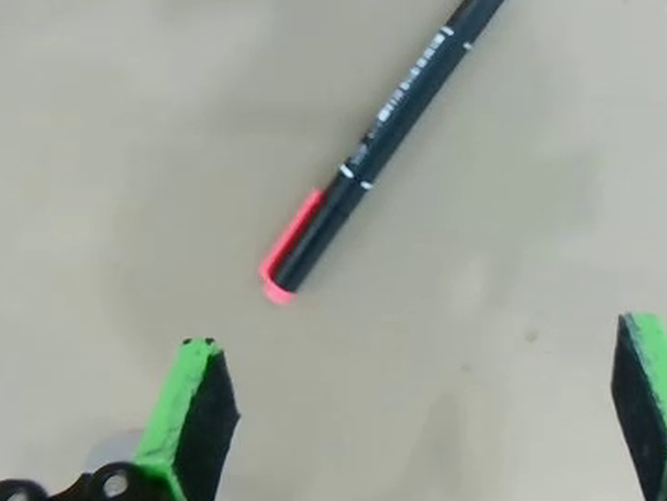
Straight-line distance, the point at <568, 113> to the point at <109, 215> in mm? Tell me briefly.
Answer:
Close to 150mm.
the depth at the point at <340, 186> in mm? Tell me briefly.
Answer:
Somewhere near 202mm.
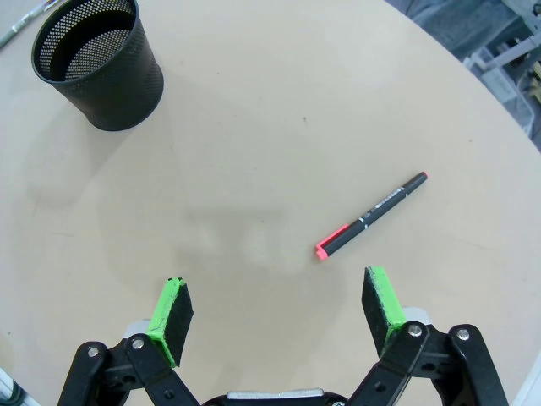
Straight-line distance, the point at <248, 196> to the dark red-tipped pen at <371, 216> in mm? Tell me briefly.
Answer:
Close to 103mm.
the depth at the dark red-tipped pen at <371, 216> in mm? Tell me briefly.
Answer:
Somewhere near 248mm.
